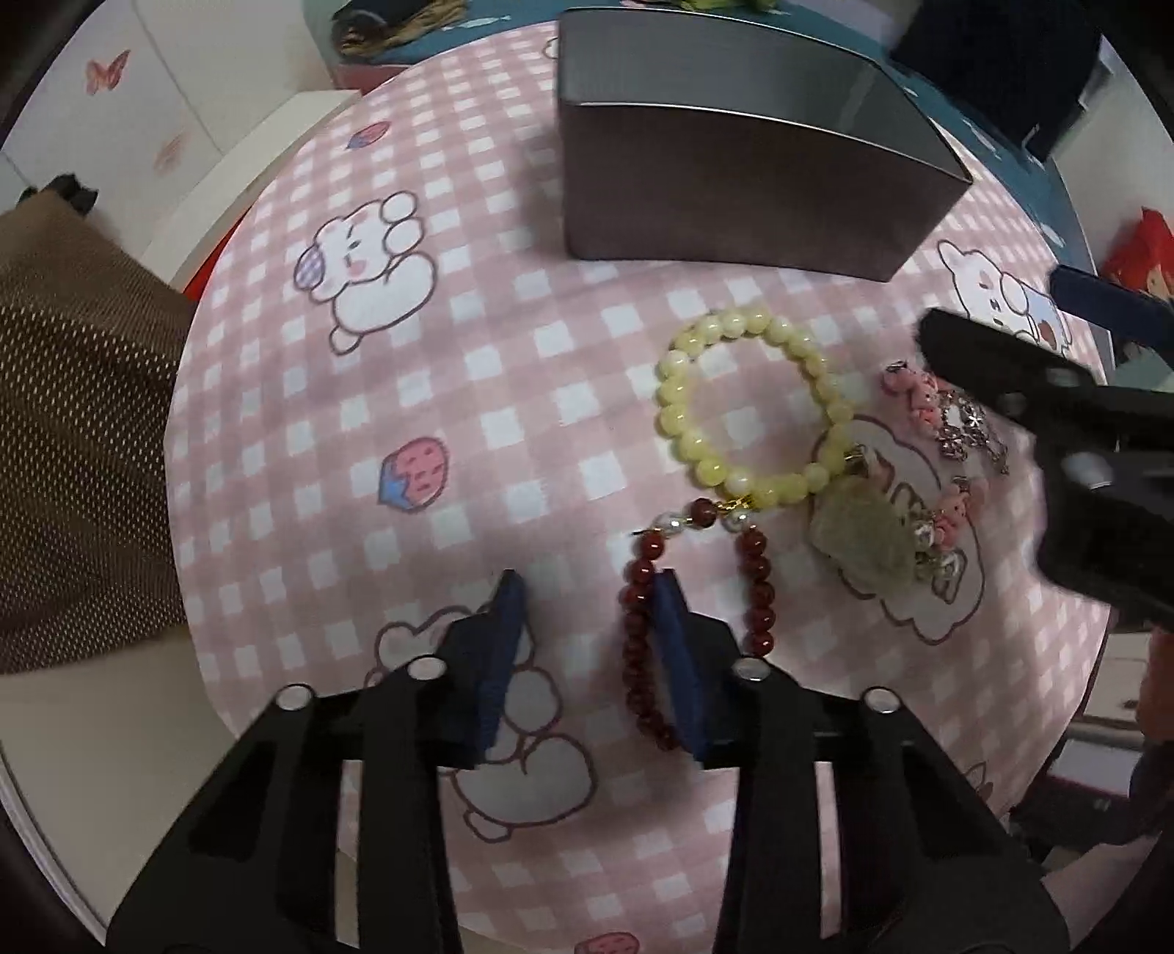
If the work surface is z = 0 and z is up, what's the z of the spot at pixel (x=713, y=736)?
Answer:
Its height is 6.0 cm.
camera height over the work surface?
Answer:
The camera is at 13.1 cm.
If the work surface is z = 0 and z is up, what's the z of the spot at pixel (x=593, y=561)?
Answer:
Its height is 0.0 cm.
